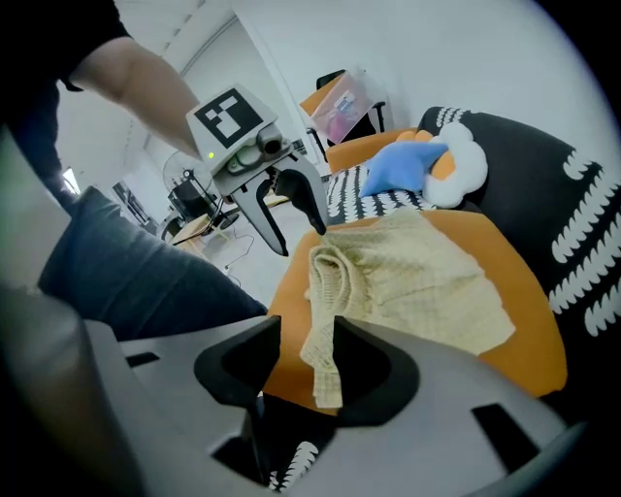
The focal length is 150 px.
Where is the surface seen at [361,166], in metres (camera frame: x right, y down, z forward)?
(0.310, -0.485, 0.800)

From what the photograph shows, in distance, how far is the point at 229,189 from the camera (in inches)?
5.75

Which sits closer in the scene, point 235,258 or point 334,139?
point 334,139

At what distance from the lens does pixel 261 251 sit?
53.76 inches

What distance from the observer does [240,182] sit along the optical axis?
148 millimetres

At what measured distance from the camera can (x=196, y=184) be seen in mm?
2133

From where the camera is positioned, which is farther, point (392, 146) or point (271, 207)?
point (271, 207)

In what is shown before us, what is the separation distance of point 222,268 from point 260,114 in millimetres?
1642

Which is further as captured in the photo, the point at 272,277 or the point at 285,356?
the point at 272,277

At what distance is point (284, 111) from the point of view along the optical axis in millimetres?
1370

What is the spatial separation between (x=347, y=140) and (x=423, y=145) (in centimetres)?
87.2

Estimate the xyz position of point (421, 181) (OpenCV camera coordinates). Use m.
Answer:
(0.350, -0.205, 0.373)

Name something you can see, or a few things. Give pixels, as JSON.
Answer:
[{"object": "shorts", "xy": [416, 272]}]

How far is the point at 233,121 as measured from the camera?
4.27 inches

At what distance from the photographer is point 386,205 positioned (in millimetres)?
448

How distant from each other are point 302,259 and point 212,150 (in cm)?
26.4

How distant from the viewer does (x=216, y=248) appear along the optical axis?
1841 mm

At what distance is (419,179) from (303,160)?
42.2 centimetres
